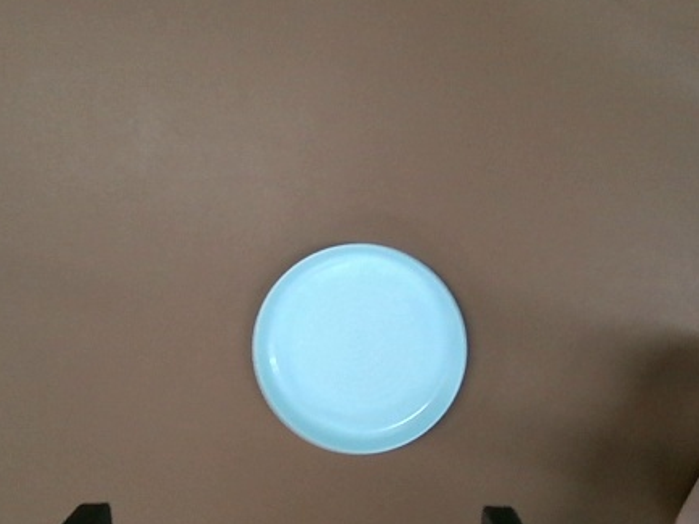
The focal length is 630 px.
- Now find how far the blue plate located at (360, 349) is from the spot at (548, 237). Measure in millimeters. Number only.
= 190
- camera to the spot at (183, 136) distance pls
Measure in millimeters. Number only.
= 573
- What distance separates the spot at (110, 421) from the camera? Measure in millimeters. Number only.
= 586
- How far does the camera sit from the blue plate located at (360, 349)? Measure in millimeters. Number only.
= 559
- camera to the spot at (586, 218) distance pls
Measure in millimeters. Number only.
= 545
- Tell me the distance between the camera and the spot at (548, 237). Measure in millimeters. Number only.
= 549
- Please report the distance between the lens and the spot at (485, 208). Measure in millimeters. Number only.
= 552
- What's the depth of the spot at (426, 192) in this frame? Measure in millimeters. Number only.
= 556
